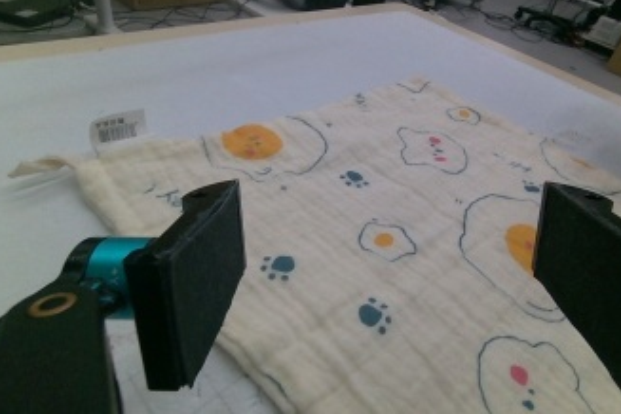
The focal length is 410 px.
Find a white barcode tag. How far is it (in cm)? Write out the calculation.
Position in the image: (116, 128)
Edges: (90, 137), (146, 119)
Size in pixels = sqrt((146 - 90)^2 + (137 - 119)^2) = 59 px
Actual size ≈ 3.3 cm
Depth = focal length * actual size / size in pixels = 410 * 3.3 / 59 = 22.9 cm
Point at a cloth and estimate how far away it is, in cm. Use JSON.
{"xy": [395, 316], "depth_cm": 18.1}
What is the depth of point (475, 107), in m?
0.365
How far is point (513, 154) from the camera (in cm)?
31.1
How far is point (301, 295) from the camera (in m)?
0.181
